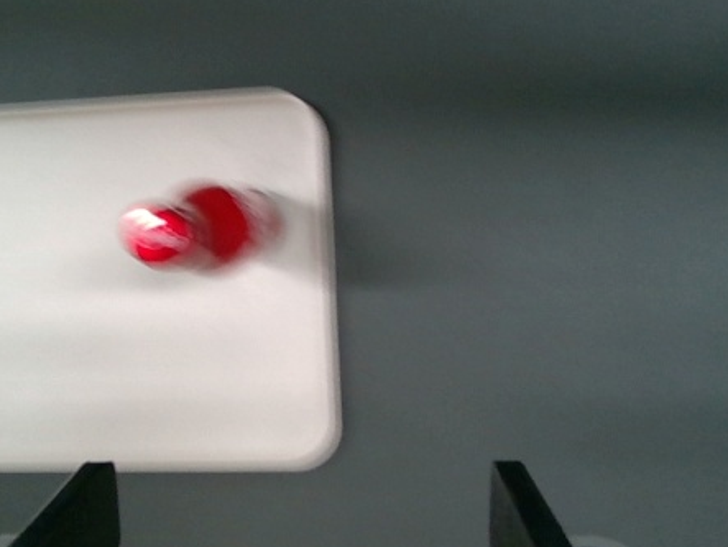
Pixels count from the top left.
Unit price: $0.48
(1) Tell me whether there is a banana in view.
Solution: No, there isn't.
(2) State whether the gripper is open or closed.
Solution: Open.
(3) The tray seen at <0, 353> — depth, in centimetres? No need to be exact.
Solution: 45
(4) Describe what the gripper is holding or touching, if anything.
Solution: There is nothing between the gripper's fingers, and it doesn't appear to be touching anything.
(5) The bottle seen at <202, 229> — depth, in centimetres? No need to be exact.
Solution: 29
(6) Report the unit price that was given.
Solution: The unit price given is $0.48.
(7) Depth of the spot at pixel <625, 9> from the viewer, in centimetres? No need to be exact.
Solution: 42
